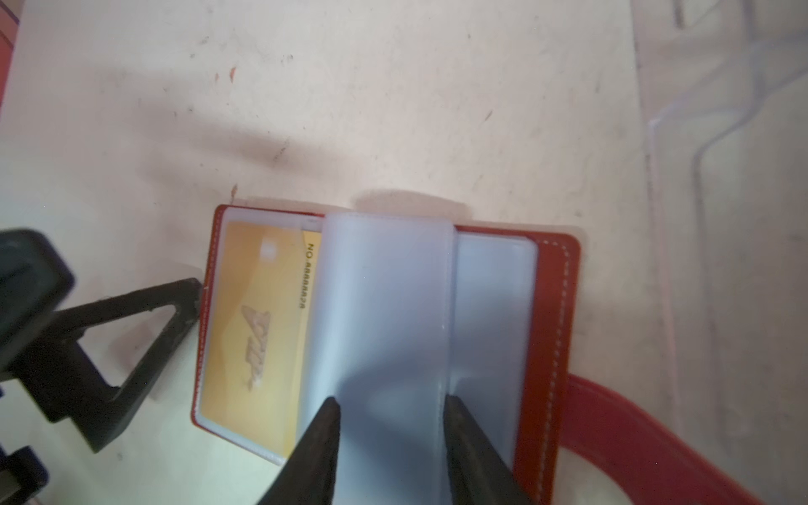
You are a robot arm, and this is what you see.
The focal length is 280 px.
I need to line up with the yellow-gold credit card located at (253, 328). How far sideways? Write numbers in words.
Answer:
Left: six centimetres.
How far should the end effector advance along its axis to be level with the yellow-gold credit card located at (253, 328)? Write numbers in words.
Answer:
Three centimetres.
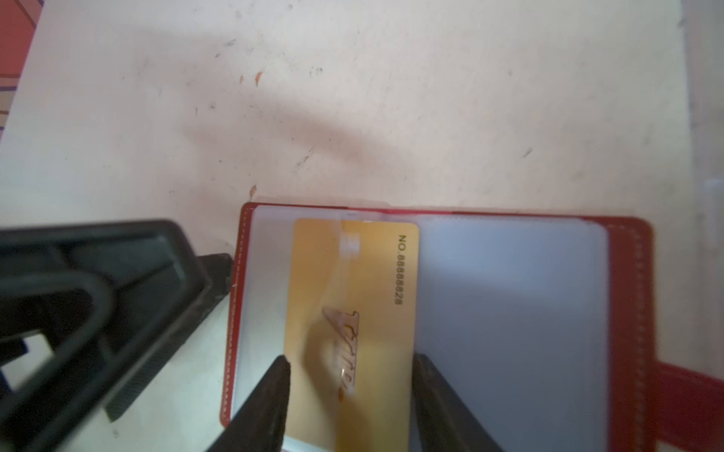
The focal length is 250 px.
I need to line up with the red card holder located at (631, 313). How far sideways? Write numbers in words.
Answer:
Right: nine centimetres.
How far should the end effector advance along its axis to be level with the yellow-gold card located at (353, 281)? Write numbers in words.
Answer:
Two centimetres.
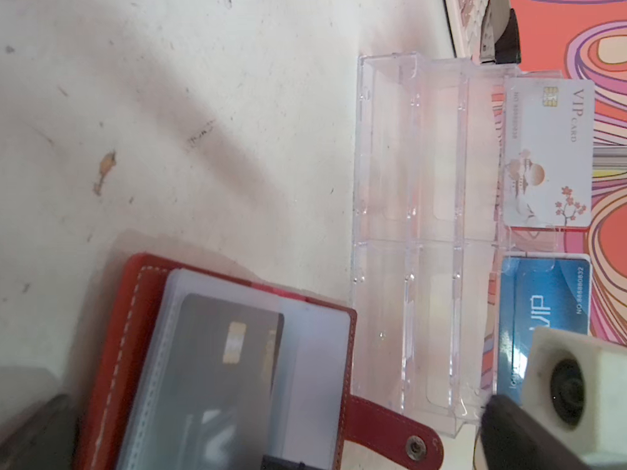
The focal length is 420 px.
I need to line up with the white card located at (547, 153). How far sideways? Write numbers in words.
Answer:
Right: seventeen centimetres.
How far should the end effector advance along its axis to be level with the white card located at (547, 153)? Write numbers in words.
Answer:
Nineteen centimetres.
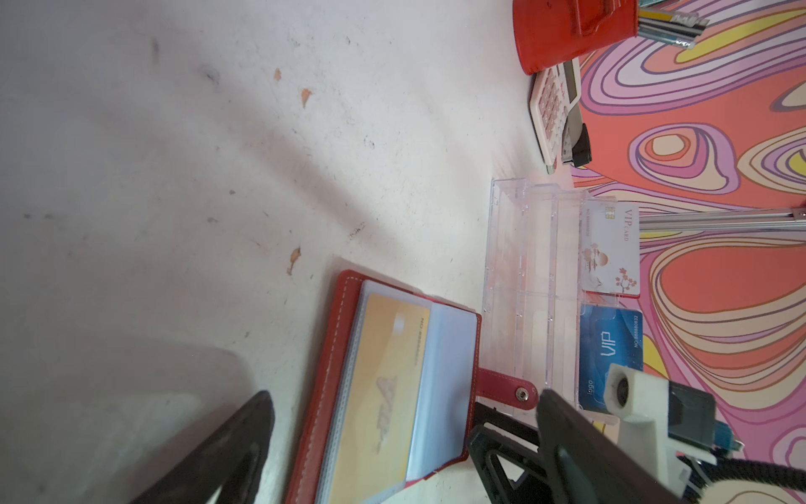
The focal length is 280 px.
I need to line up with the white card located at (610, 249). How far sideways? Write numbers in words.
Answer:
Right: twenty-one centimetres.
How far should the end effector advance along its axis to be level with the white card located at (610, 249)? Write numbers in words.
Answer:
Nineteen centimetres.
